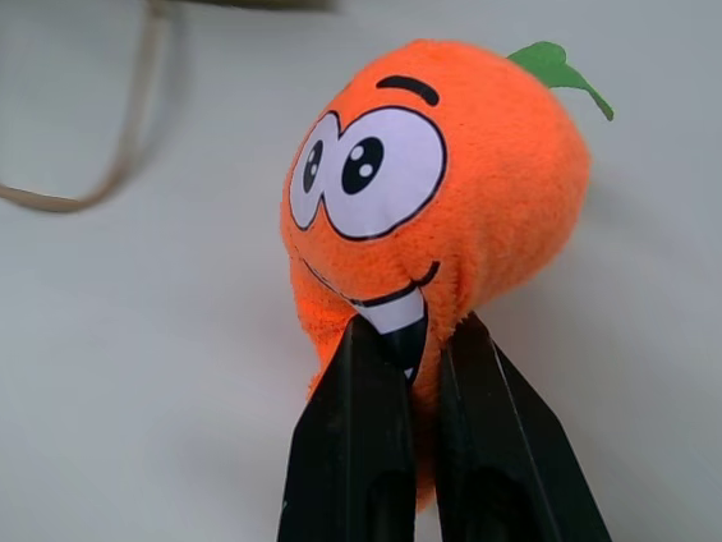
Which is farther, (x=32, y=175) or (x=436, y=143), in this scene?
(x=32, y=175)

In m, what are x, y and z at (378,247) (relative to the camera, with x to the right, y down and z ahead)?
(0.003, -0.003, 0.073)

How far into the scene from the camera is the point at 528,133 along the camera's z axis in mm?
72

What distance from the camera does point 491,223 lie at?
0.230 feet

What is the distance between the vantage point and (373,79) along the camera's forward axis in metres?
0.086

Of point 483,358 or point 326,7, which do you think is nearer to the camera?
point 483,358

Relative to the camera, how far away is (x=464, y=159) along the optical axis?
70 millimetres

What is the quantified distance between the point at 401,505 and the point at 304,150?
0.065 metres

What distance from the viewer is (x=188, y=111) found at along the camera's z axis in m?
0.171

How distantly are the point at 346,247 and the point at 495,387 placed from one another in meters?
0.029

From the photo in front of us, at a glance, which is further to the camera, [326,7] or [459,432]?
[326,7]

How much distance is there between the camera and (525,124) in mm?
73

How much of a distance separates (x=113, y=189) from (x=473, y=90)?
0.131 metres

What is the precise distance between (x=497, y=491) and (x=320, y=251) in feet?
0.142

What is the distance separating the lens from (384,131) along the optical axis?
78 mm

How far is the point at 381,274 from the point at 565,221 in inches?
1.12

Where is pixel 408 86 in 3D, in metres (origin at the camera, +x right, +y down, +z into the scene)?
(0.008, -0.030, 0.081)

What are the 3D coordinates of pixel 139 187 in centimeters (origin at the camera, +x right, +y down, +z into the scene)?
(-7.1, -2.7, 16.3)

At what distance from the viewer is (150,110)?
0.566ft

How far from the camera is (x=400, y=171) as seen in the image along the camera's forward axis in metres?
0.074

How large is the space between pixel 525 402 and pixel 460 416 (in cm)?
1.0
